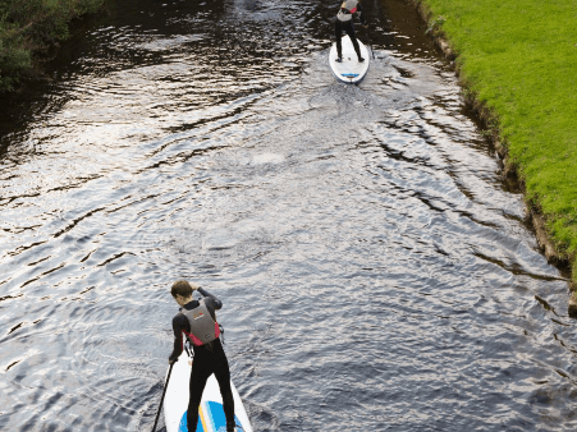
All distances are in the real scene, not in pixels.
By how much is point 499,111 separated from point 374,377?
25.6 ft

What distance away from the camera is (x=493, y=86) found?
1730 cm

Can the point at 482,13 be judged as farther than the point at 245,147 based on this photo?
Yes

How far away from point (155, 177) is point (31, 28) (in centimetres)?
801

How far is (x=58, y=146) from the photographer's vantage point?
648 inches

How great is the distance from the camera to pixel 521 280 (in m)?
12.3

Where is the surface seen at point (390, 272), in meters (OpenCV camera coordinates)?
(1.49, 0.83, 12.43)

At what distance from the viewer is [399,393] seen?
1018cm

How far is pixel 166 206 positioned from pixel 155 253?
1.47 metres

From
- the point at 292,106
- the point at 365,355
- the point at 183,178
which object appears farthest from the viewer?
the point at 292,106

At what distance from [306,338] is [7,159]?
799 cm

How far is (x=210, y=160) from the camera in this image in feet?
51.5

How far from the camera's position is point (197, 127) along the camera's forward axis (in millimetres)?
17050

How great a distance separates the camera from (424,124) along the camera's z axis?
668 inches

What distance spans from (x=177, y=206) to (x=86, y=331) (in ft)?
11.4

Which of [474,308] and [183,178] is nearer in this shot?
[474,308]

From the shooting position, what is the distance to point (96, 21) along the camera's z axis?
24.0 meters

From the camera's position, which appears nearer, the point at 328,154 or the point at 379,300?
the point at 379,300

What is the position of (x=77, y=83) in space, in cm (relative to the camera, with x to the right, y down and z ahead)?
(-504, -317, 1960)

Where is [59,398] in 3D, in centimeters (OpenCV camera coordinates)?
(-281, 224, 1011)

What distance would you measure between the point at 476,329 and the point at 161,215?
18.2 feet

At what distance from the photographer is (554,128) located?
15.2 metres

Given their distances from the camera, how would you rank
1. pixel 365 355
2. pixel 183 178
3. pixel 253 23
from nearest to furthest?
pixel 365 355
pixel 183 178
pixel 253 23
